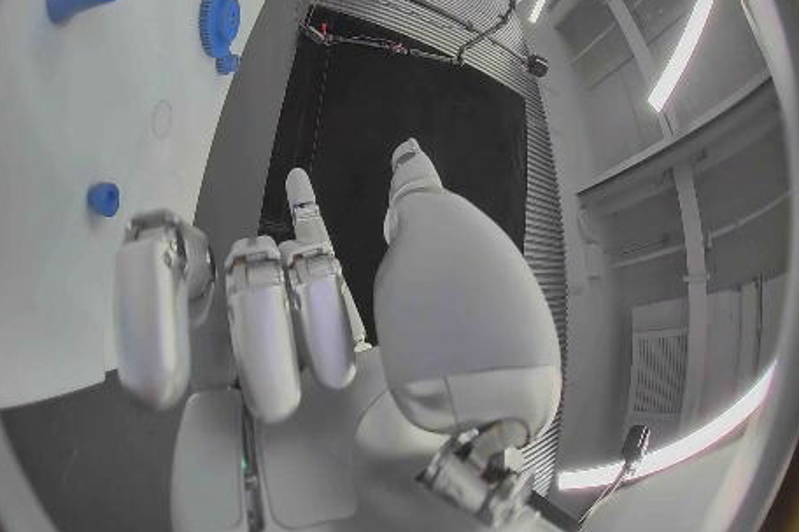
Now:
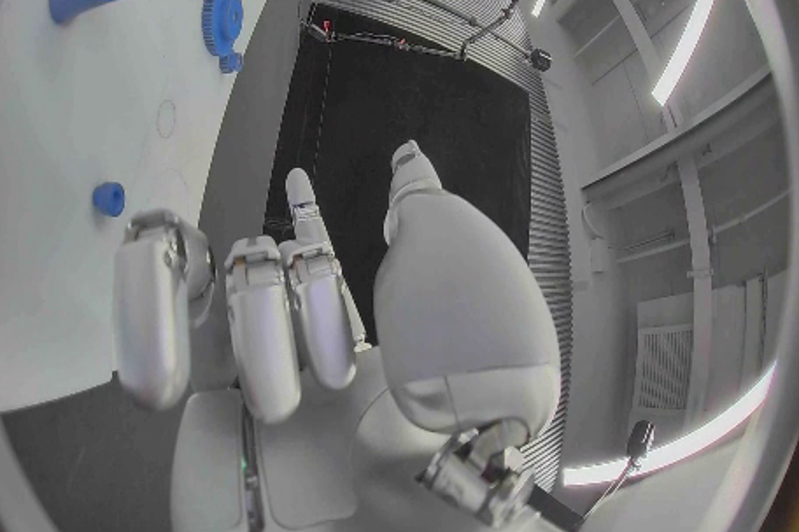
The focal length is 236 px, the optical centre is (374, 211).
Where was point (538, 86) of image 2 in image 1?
[535, 92]
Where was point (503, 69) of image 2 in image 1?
[500, 74]
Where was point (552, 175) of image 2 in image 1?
[548, 181]
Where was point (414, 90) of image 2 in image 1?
[411, 94]
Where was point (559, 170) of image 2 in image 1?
[555, 175]
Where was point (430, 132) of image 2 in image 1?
[427, 135]
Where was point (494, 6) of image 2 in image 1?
[492, 11]
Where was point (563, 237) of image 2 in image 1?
[559, 242]
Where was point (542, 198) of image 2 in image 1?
[538, 203]
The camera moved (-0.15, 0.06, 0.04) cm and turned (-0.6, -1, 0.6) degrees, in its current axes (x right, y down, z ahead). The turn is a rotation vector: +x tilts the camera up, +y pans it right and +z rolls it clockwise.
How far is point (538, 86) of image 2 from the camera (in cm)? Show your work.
In image 1: (535, 92)
Lens distortion: too large to triangulate
Estimated depth ≈ 156.0 cm
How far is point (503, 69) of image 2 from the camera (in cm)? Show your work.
In image 1: (500, 74)
Lens distortion: too large to triangulate
Estimated depth ≈ 141.9 cm
